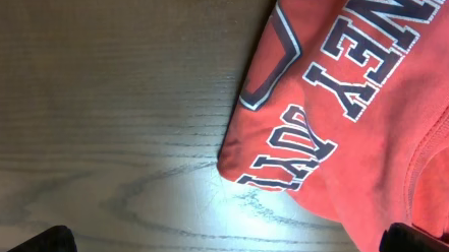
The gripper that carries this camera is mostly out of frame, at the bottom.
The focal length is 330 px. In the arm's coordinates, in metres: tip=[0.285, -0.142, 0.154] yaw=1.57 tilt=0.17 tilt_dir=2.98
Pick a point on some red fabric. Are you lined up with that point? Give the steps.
Red fabric: pixel (404, 172)
Spot straight below the gripper: (222, 107)
Error right in the picture ~ 0.111 m
Error up in the picture ~ -0.024 m
Picture right, in the arm's axes = (cos(yaw), sin(yaw)) = (cos(1.57), sin(1.57)) = (0.001, 1.000)
Picture up, in the arm's axes = (-sin(yaw), cos(yaw)) = (-1.000, 0.001)
Move = error right * picture right + error up * picture up = 0.111 * (0.001, 1.000) + (-0.024) * (-1.000, 0.001) = (0.024, 0.111) m
New position = tip + move = (0.285, -0.142) + (0.024, 0.111) = (0.309, -0.031) m
Length of the move = sqrt(0.024**2 + 0.111**2) = 0.114 m
Lined up (within 0.02 m)? 0.114 >= 0.02, so no
